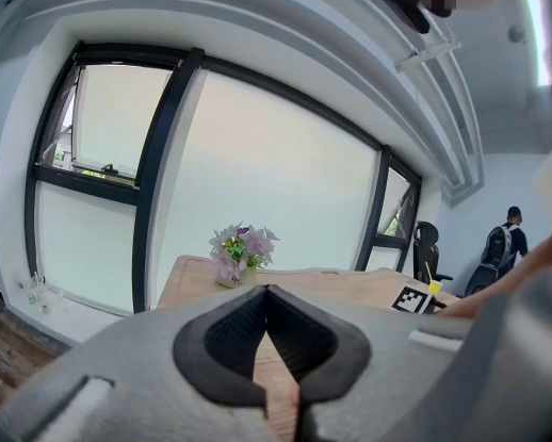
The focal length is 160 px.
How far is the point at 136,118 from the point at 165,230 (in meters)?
0.670

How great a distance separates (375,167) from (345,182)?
1.379ft

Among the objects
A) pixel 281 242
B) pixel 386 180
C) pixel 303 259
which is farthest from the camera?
pixel 386 180

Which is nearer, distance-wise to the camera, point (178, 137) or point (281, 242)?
point (178, 137)

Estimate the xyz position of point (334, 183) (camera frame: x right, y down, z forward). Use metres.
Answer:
(0.442, -0.279, 1.169)

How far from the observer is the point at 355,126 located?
1096mm

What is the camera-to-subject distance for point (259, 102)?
0.851 m

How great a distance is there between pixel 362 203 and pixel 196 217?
1.316 meters

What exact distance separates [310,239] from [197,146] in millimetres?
964

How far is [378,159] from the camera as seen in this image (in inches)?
51.31

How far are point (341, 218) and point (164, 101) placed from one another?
1408 mm

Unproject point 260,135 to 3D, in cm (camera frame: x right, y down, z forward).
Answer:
(-9.1, -51.8, 89.7)

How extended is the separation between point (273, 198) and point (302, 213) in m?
0.240

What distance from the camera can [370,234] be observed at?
1329mm

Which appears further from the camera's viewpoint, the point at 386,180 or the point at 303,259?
the point at 386,180

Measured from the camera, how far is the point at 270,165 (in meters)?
0.957

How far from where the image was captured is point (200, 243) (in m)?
0.890

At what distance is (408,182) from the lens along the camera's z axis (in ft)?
5.598

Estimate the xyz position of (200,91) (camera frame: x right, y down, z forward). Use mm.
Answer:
(-431, -754, 712)

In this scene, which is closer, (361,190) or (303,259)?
(303,259)

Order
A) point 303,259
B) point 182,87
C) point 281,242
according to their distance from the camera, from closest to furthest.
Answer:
point 182,87
point 281,242
point 303,259

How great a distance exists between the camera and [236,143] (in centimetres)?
85.3

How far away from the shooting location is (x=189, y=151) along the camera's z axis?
77.0 cm
